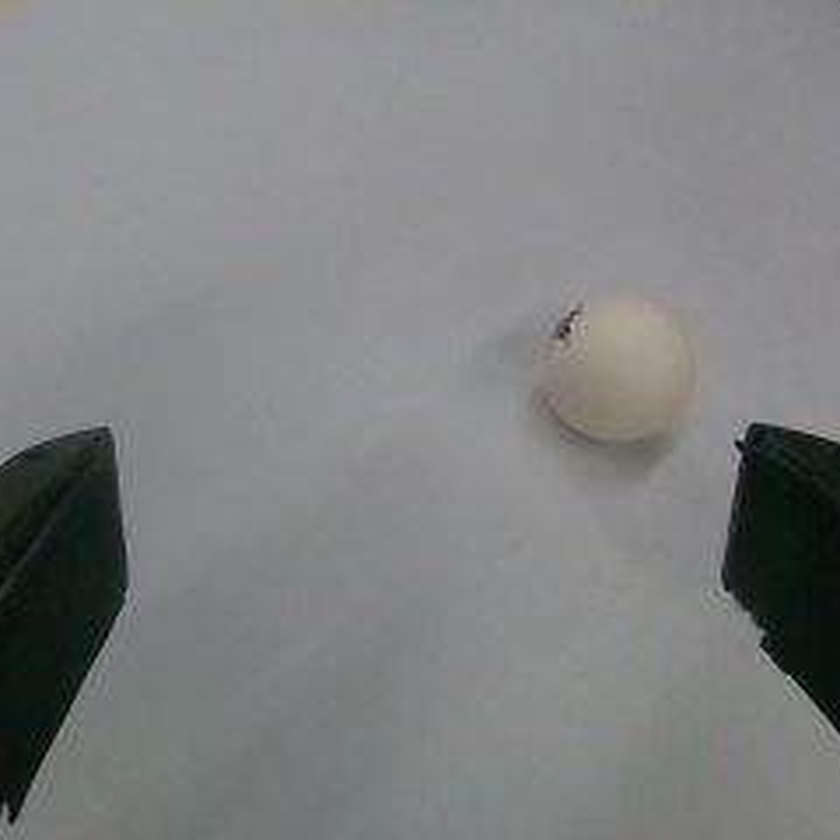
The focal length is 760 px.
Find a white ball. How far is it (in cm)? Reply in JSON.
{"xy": [621, 351], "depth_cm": 19.4}
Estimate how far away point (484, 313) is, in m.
0.243
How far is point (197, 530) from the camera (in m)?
0.185
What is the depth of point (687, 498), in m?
0.212
